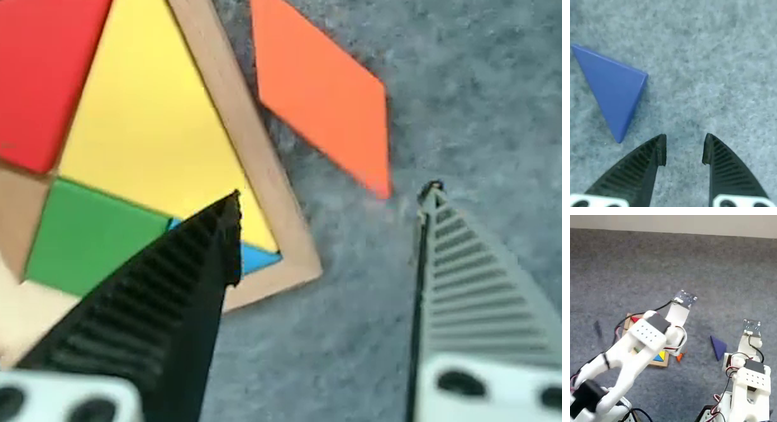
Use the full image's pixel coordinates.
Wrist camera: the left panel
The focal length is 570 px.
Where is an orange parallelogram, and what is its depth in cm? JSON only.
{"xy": [322, 83], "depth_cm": 16.0}
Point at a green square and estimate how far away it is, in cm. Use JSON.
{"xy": [94, 235], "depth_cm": 16.7}
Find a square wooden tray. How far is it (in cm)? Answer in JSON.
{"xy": [233, 104], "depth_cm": 15.9}
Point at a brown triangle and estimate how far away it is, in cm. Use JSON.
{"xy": [0, 206], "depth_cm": 16.7}
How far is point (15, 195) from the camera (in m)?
0.166
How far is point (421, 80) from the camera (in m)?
0.164
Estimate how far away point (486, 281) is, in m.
0.094
